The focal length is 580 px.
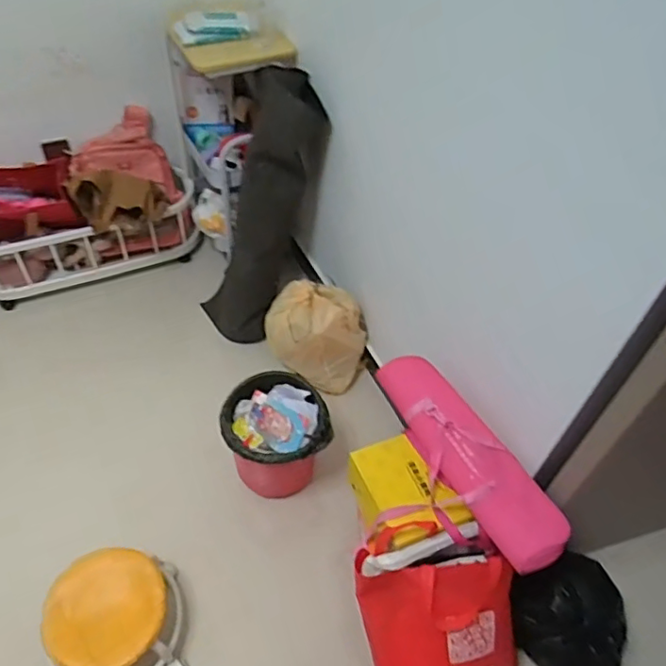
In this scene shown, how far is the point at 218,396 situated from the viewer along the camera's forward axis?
1.897m

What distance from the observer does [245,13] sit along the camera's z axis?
1.693 meters

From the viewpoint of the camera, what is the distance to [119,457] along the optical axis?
163.8cm

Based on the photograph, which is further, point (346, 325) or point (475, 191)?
point (346, 325)

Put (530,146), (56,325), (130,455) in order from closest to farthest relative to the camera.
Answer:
1. (530,146)
2. (130,455)
3. (56,325)

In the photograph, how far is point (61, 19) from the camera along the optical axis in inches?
71.01

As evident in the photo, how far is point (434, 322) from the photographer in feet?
5.510

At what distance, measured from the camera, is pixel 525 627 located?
1357 mm

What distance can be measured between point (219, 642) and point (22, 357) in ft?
4.214

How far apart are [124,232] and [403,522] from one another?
1382 mm

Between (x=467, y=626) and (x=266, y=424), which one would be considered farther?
(x=266, y=424)

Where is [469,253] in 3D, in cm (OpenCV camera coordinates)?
(33.9, -19.9, 144.8)

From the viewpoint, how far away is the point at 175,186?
224.5cm

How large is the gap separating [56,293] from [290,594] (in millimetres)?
1406

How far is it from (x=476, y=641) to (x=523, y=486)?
0.325 metres

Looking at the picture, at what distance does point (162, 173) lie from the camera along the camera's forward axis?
216.4cm

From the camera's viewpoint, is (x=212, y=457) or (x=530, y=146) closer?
(x=530, y=146)

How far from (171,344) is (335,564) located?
3.542ft

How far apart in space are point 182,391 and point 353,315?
2.120 feet

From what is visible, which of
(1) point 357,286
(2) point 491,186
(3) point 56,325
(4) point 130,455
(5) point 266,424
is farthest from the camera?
(3) point 56,325

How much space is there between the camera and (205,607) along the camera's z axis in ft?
4.620

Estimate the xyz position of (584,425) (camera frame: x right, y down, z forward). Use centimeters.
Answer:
(46.5, 17.2, 108.1)

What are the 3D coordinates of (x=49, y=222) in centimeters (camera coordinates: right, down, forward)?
(-93.2, -36.4, 188.0)
